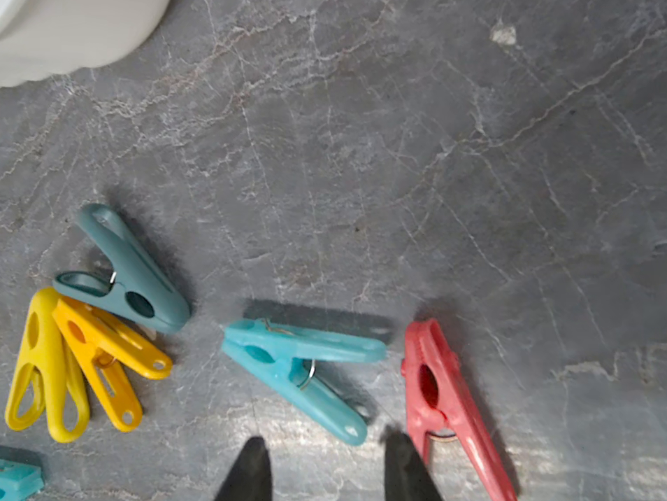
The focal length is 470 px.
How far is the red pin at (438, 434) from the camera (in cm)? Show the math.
True span ~ 2.2 cm
Edge pixels: (414, 445), (481, 416)
Span in pixels = sqrt((481 - 414)**2 + (445 - 416)**2) = 73 px
Distance from the camera = focal length * true span / span in pixels = 470 * 2.2 / 73 = 14.2 cm
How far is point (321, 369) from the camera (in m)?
0.162
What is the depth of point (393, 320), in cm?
15.1
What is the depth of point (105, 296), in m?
0.178
